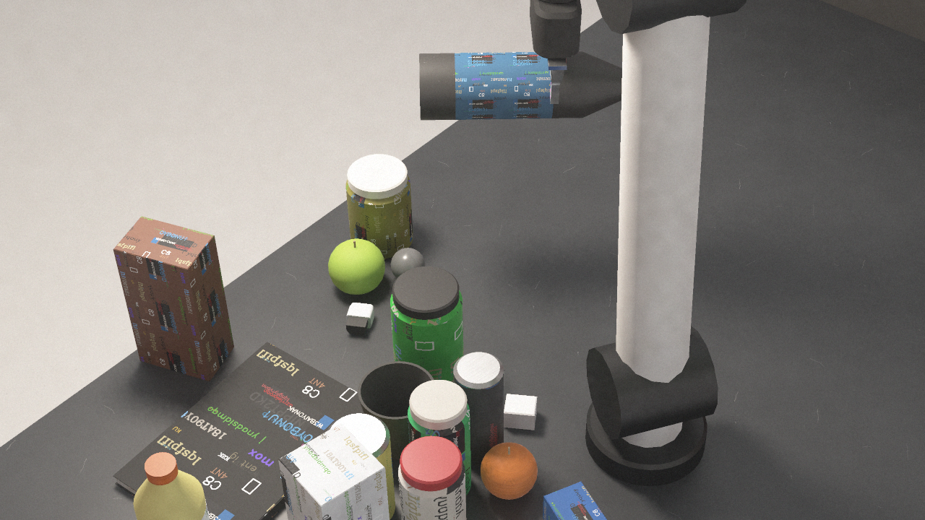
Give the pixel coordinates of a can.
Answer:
(482, 400)

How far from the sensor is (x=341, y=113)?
10.302 ft

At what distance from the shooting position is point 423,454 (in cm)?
143.9

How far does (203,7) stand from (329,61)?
1.291 ft

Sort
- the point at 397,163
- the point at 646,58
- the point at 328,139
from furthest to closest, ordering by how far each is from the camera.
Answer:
the point at 328,139
the point at 397,163
the point at 646,58

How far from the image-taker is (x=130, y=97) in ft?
10.492

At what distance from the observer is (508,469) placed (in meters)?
1.522

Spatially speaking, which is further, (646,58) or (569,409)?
(569,409)

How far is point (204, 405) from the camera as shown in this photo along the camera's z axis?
1.647 meters

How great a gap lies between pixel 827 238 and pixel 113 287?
143.9cm

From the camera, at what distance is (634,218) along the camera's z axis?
138.6cm

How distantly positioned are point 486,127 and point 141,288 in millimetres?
614

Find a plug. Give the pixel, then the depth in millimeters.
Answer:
(359,318), 1741 millimeters

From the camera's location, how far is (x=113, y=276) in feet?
9.087

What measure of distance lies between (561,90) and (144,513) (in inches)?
25.38

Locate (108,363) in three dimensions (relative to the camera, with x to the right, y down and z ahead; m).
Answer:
(-0.636, 0.186, 2.602)

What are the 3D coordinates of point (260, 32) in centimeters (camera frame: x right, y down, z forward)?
(-47.0, -52.9, 337.6)

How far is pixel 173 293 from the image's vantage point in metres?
1.609

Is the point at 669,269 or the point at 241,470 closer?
the point at 669,269
